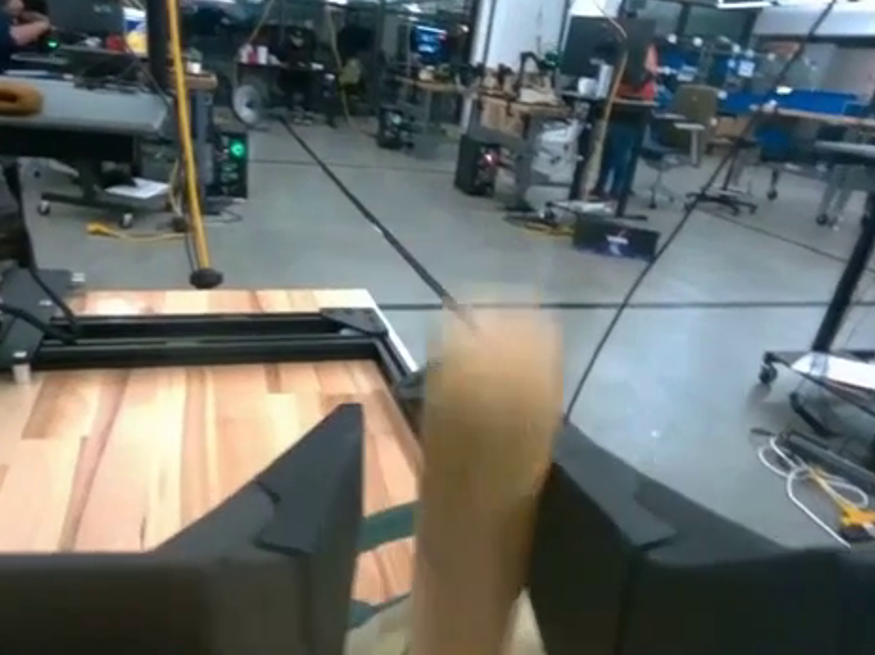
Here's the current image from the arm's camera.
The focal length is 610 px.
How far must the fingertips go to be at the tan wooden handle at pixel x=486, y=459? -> ~0.028 m.
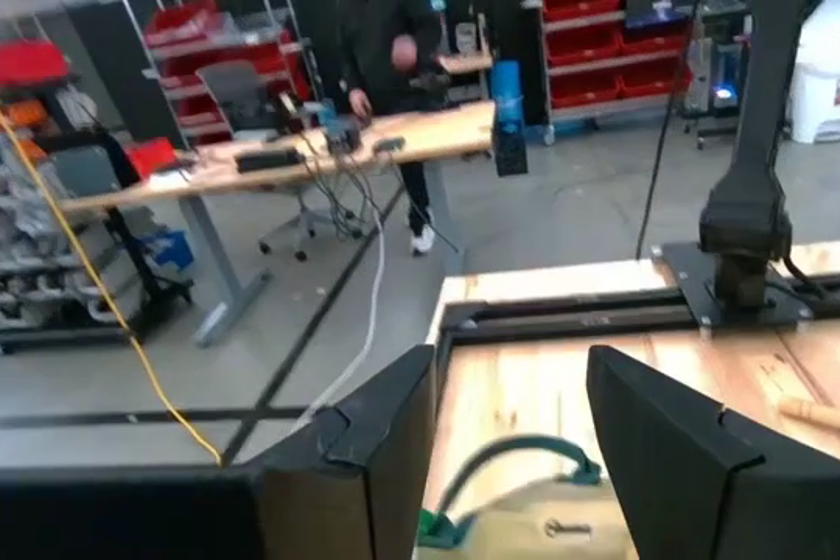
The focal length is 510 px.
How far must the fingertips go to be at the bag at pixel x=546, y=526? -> ~0.229 m.
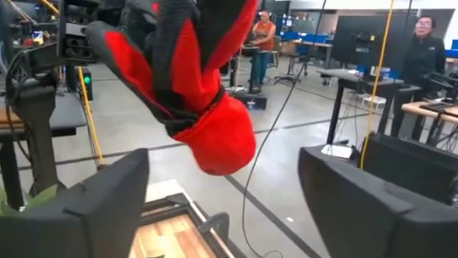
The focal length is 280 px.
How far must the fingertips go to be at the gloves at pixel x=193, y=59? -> ~0.071 m.
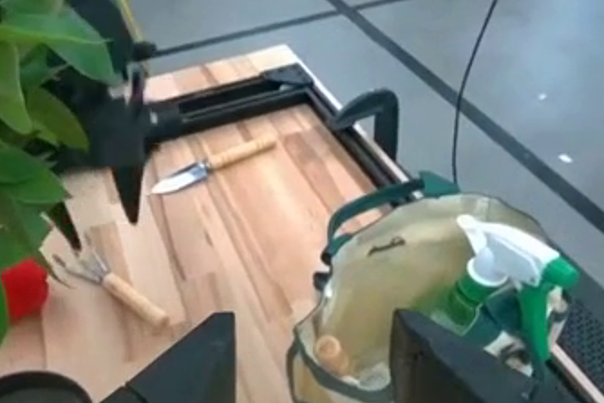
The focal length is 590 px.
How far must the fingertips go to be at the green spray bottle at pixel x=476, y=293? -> ~0.325 m.
